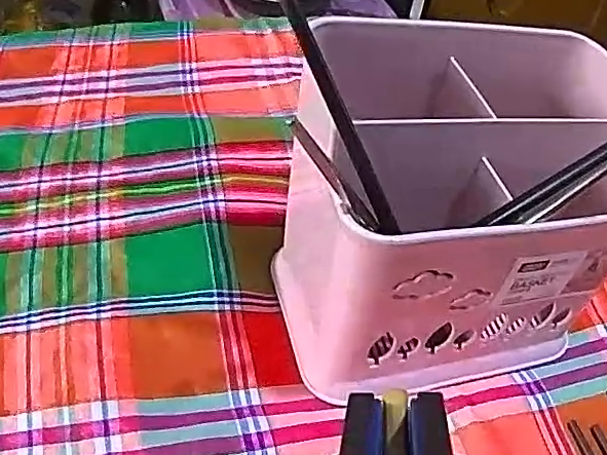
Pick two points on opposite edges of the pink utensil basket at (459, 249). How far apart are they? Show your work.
Physical span: about 17.2 cm
Edges: (461, 384), (477, 24)
Span in pixels = sqrt((477 - 461)^2 + (384 - 24)^2) = 360 px
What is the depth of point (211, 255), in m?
0.32
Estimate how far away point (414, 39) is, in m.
0.26
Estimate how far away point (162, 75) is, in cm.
44.6
